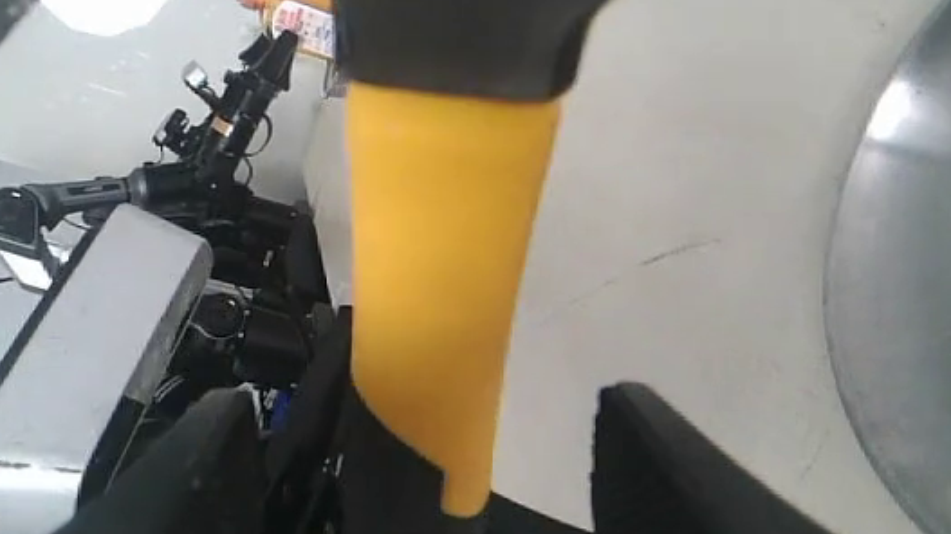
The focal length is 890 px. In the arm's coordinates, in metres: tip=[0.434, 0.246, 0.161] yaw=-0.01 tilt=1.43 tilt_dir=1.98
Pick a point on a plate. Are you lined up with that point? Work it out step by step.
Plate: at (926, 313)
Where the gripper would land if lowered straight down: right of the image
Gap right in the image ≈ -0.047 m
Gap up in the image ≈ 0.106 m
Image right, in the arm's axes = (cos(yaw), sin(yaw)) = (cos(-0.01), sin(-0.01)) = (1.000, -0.010)
Image up, in the arm's axes = (-sin(yaw), cos(yaw)) = (0.010, 1.000)
Move = gap right · image right + gap up · image up = -0.047 · (1.000, -0.010) + 0.106 · (0.010, 1.000) = (-0.046, 0.106) m
New position = tip + move = (0.434, 0.246) + (-0.046, 0.106) = (0.388, 0.352) m
Distance to move = √((-0.046)² + 0.106²) = 0.116 m
Lined up (within 0.02 m)? 0.116 ≥ 0.02, so no
